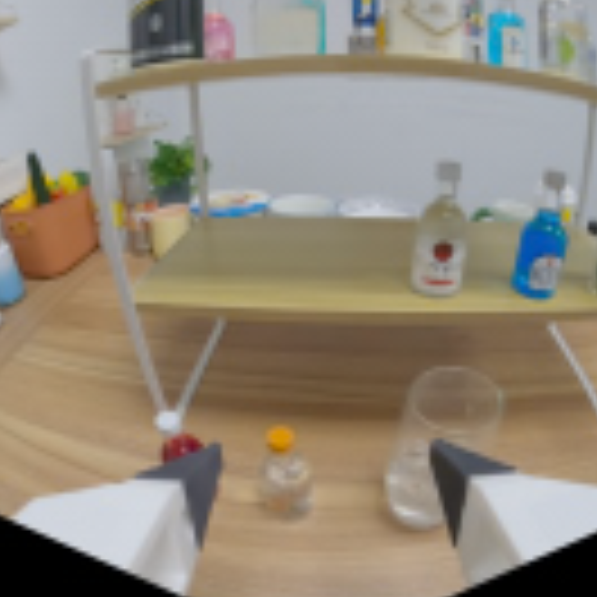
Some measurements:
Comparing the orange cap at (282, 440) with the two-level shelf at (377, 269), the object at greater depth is the two-level shelf.
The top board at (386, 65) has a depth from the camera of 0.190m.
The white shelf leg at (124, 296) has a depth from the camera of 0.293m.
